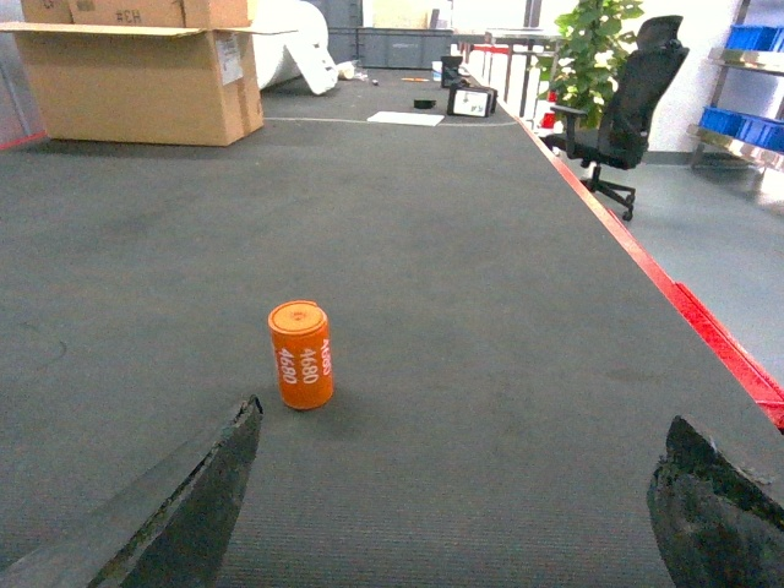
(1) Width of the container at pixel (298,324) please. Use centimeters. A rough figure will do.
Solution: 4
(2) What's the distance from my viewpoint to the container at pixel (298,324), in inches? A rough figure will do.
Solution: 15
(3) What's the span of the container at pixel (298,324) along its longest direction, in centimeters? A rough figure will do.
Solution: 9
